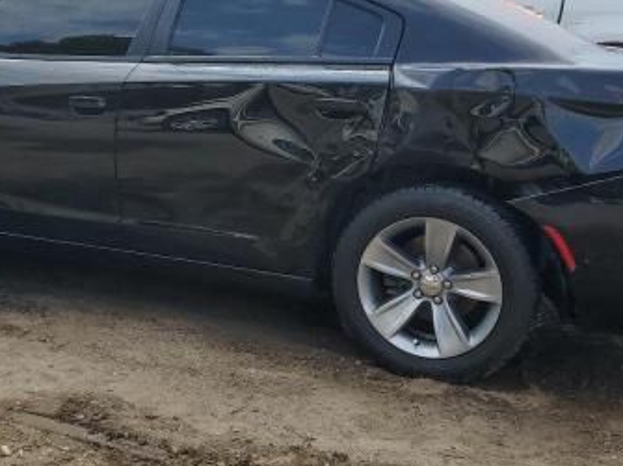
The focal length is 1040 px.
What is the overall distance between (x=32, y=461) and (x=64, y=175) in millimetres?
1505

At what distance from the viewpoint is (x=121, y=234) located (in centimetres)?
433

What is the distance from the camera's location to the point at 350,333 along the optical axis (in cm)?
409

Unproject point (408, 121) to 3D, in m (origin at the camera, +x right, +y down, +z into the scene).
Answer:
(0.36, -0.41, 3.86)

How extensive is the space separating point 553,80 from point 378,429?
4.50 feet

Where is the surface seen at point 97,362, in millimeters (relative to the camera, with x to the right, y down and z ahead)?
(-819, 498, 3979)

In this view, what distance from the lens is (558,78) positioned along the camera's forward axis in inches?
147

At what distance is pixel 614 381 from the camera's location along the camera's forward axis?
13.5 ft

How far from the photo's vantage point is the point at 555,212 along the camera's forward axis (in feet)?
12.2

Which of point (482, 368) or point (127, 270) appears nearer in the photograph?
point (482, 368)

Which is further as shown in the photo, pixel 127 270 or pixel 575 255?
pixel 127 270

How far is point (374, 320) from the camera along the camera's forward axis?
4.00m

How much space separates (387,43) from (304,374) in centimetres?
130

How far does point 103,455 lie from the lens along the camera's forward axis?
3263mm

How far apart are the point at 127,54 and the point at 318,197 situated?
3.45 feet

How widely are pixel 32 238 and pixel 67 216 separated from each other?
23cm

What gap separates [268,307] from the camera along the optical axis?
469cm

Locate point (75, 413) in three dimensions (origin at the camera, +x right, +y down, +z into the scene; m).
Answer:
(-0.81, 0.61, 3.55)

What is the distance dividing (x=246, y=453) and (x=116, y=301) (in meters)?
1.51

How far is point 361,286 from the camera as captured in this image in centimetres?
398
